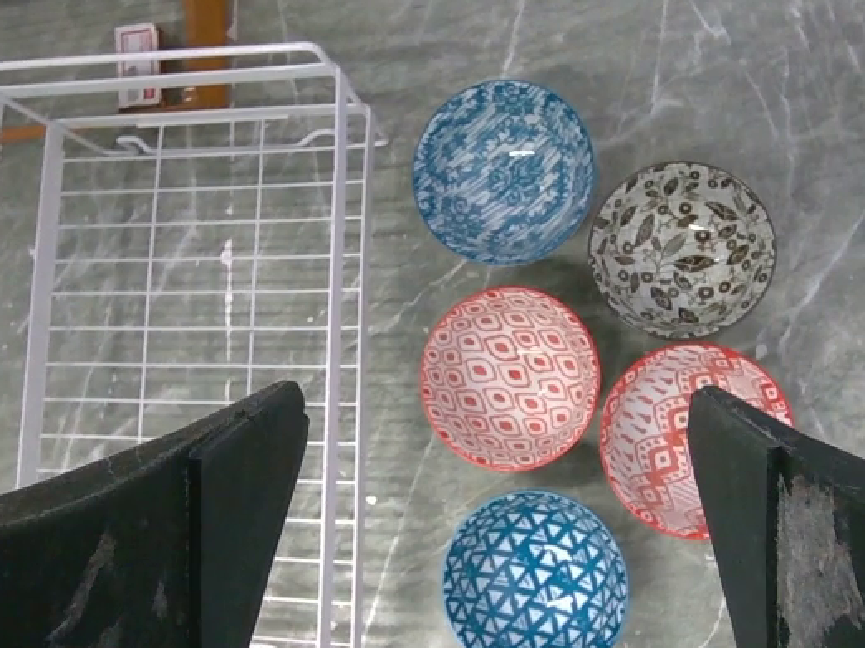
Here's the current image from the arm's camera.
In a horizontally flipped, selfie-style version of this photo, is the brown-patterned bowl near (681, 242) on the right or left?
Left.

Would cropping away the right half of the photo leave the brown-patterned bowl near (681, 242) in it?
No.

